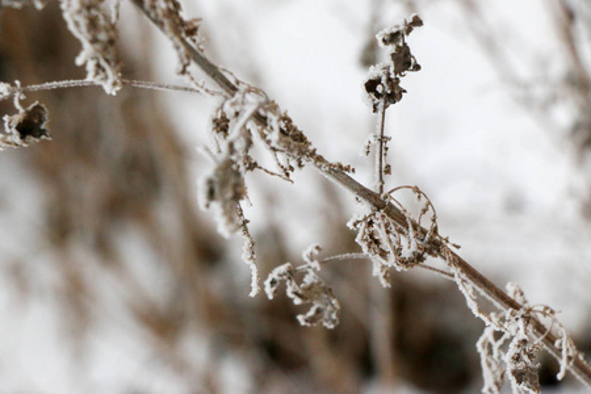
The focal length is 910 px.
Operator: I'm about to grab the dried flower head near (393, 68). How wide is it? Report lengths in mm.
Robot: 13
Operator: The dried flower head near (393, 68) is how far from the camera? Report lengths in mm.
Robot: 244
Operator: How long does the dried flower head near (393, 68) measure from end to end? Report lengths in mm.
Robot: 28
